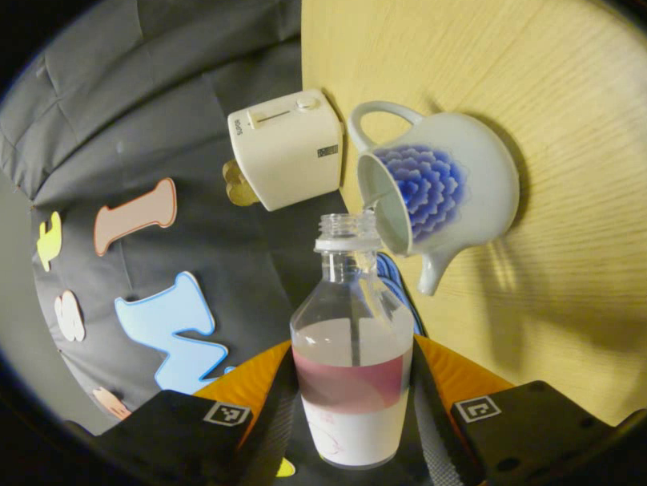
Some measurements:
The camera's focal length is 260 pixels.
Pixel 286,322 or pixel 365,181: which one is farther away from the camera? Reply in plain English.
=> Pixel 286,322 is further away.
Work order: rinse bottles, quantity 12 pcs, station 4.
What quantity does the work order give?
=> 12 pcs
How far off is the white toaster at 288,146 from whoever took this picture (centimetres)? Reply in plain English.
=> I'd estimate 32.5 cm.
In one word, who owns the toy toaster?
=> Unknown
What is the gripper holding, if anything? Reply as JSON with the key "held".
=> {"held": "clear bottle"}
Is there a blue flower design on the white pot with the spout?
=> Yes, there is.
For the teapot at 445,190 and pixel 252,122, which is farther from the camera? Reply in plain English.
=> Farther: pixel 252,122
